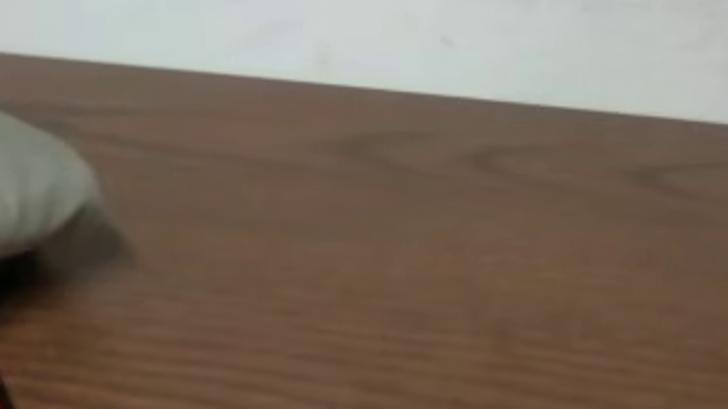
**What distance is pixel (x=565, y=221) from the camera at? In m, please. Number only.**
0.466

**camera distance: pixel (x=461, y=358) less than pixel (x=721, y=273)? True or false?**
true

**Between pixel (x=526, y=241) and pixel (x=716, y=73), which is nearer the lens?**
pixel (x=526, y=241)

